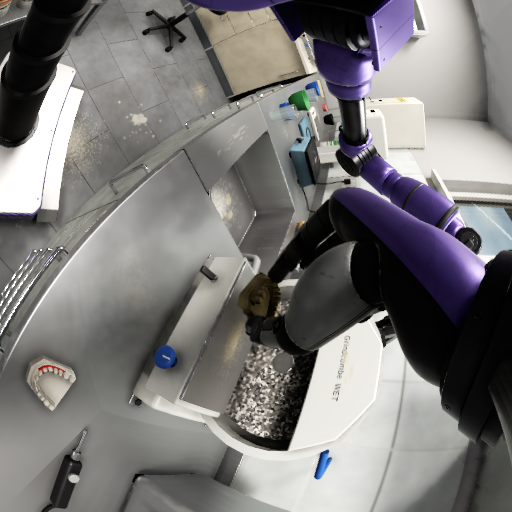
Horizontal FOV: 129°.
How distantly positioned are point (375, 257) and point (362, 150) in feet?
2.05

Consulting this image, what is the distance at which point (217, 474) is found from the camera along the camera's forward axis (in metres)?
0.46

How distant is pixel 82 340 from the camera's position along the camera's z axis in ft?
0.77

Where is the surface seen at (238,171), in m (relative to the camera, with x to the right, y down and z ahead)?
(-0.074, -0.358, 0.921)

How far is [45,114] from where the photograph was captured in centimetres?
48.0

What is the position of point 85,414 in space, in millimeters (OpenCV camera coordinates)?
(-252, 234, 212)

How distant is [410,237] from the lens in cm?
9.4

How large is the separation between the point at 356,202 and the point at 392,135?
1749 mm

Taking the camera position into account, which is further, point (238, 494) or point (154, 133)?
point (154, 133)

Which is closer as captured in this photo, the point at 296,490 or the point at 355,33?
the point at 355,33

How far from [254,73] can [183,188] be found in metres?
2.01

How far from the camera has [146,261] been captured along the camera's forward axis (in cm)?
34.3

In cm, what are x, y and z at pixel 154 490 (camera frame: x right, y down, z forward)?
(-17.7, 41.0, 21.7)

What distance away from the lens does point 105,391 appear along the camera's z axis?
252 mm

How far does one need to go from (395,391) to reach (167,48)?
2391 mm

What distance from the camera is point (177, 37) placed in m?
1.25

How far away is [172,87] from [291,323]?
1.92 m

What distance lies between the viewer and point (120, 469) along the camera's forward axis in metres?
0.23

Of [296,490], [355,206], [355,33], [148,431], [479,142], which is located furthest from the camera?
[479,142]

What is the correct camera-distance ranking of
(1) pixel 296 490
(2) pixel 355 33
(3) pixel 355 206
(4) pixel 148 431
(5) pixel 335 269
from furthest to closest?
(1) pixel 296 490, (4) pixel 148 431, (2) pixel 355 33, (3) pixel 355 206, (5) pixel 335 269

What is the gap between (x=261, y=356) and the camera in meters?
0.35

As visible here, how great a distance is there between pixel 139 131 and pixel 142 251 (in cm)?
127.8

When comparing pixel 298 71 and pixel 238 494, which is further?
pixel 298 71
